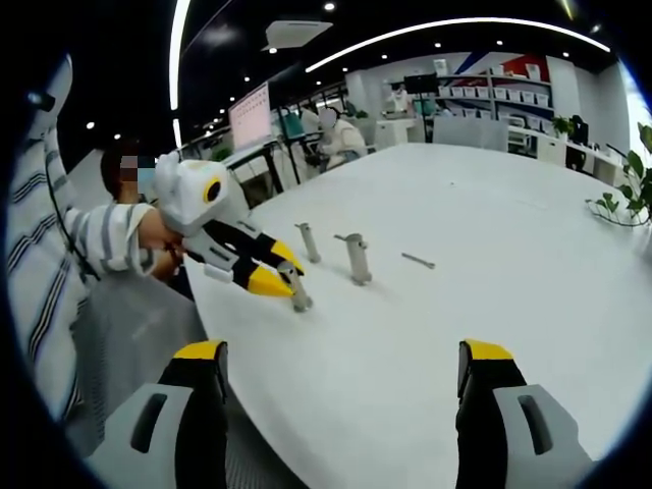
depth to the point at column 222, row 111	161.6 in.
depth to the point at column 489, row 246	10.5 in.
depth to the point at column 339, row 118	83.8 in.
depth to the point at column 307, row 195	24.1 in.
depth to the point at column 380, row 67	157.6 in.
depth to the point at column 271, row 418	5.8 in.
